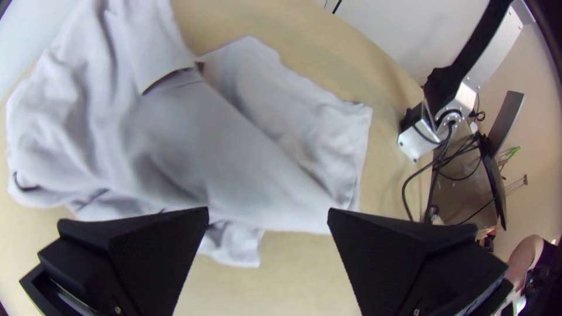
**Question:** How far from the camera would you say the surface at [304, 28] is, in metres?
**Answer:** approximately 0.340 metres

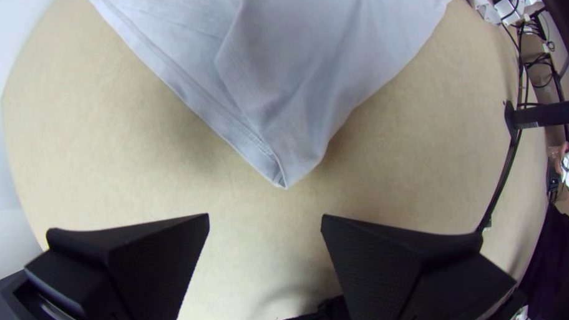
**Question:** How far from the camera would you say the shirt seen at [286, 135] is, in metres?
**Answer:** approximately 0.151 metres

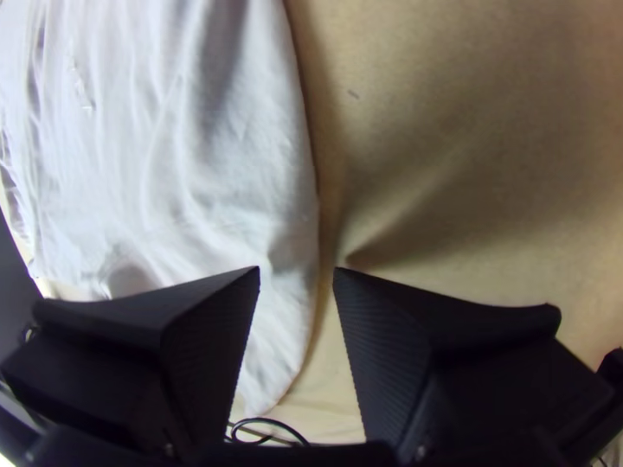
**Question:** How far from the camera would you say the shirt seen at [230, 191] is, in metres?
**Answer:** approximately 0.120 metres

